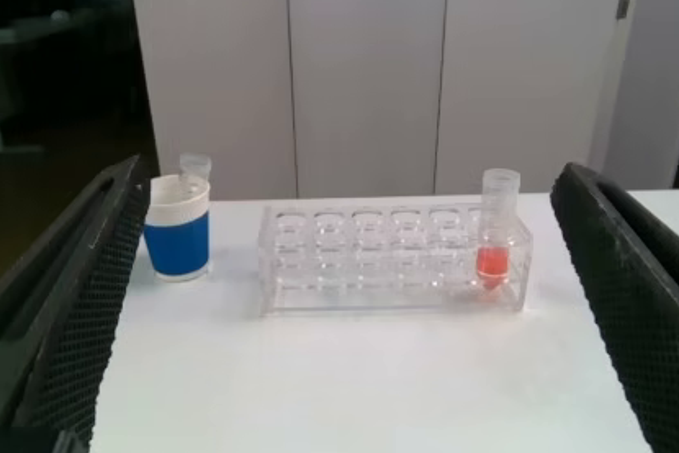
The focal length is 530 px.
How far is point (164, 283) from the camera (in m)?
0.541
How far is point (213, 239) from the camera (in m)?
0.619
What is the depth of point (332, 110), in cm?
147.0
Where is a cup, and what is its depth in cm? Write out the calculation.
Location: (177, 211)
Edges: (176, 175), (176, 280)
Apparent size = 280 − 175 = 105 px
Real size ≈ 10.7 cm
Distance = focal length × real size / apparent size = 530 × 10.7 / 105 = 54.0 cm
